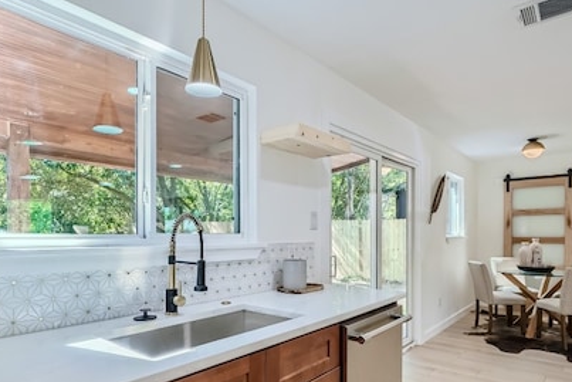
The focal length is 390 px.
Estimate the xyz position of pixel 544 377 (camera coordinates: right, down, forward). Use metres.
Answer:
(2.19, 1.57, 3.09)

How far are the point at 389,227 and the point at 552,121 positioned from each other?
2060mm

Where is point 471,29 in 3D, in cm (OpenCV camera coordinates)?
(107, -91, 233)

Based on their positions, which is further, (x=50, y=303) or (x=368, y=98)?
(x=368, y=98)

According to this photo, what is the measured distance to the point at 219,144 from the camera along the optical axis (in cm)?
212

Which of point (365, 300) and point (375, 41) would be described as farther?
point (375, 41)

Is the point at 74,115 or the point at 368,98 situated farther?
the point at 368,98

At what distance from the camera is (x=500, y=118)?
4.04 m

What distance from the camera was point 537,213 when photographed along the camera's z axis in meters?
5.90

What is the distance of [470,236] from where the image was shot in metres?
6.15

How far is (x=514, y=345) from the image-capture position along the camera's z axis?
3.94 m

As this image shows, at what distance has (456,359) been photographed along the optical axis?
11.6 ft

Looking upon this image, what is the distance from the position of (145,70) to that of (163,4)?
301mm

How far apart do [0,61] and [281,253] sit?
5.02 feet

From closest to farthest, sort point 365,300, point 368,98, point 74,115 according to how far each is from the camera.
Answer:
point 74,115, point 365,300, point 368,98

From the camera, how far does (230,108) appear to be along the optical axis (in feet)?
7.22

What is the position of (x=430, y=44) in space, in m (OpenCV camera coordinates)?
(0.90, -0.89, 2.53)

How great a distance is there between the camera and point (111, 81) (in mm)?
1701

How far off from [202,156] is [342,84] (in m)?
1.47

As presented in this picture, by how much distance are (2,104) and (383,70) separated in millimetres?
2314

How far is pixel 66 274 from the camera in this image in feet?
4.53

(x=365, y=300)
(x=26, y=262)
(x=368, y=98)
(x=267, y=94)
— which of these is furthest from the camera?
(x=368, y=98)

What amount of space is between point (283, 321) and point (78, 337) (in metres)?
0.74
